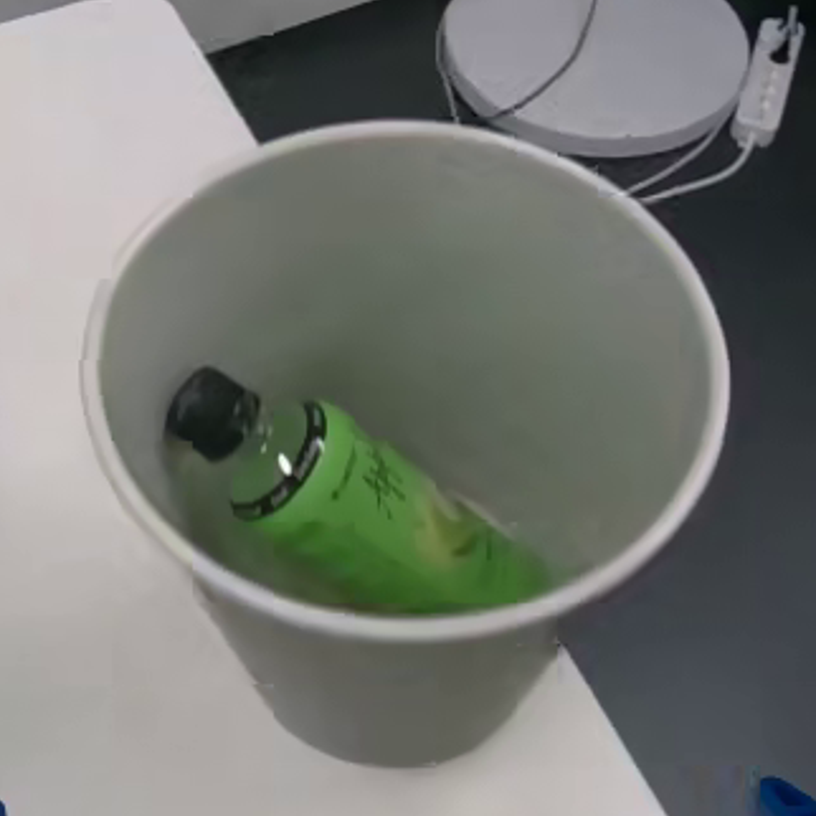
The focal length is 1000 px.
<question>Could you tell me whether the black cap would fit into a gap 7.4 centimetres wide?
A. Yes
B. No</question>
<answer>A</answer>
